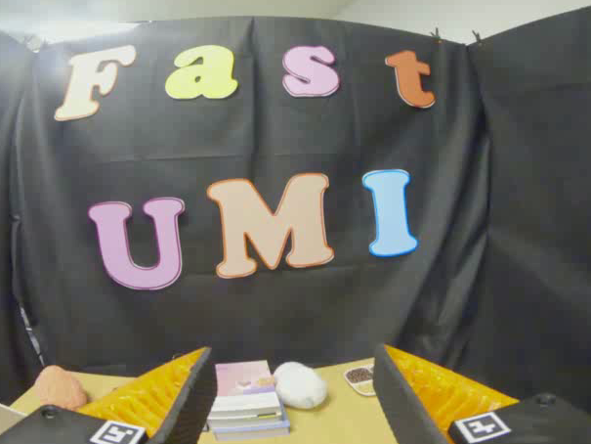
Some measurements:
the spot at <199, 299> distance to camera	36.0 inches.
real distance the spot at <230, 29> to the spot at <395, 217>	38.1 inches.
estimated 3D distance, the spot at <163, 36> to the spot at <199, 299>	41.6 inches.
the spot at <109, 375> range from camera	32.6 inches.
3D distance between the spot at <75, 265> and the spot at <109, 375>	17.2 inches.
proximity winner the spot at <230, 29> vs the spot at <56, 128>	The spot at <56, 128>.
